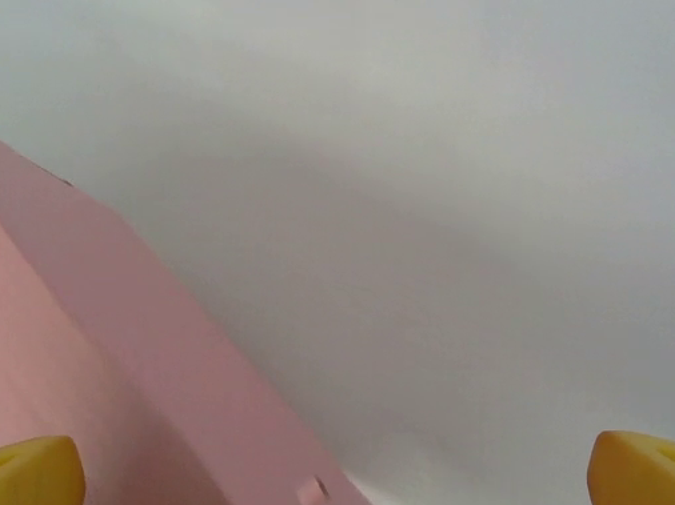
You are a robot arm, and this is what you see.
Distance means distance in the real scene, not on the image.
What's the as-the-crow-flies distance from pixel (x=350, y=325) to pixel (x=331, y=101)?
13.5cm
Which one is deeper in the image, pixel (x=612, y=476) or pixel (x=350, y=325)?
pixel (x=350, y=325)
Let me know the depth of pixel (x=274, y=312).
26.9cm
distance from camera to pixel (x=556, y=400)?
24.2cm
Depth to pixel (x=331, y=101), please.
31.0cm
